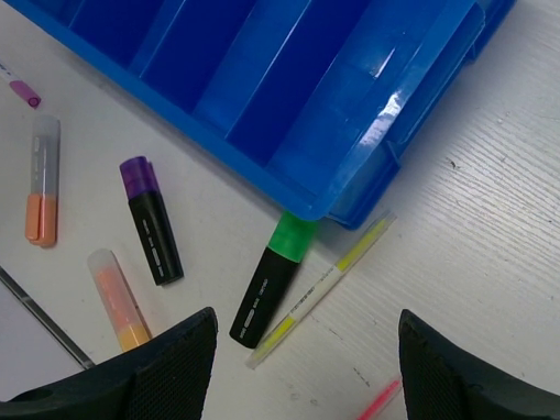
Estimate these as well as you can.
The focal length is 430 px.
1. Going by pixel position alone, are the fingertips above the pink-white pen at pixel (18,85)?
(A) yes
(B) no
B
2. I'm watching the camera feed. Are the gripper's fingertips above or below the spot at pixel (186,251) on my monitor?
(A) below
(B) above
A
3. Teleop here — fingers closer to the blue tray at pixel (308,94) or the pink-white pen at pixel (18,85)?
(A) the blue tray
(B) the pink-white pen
A
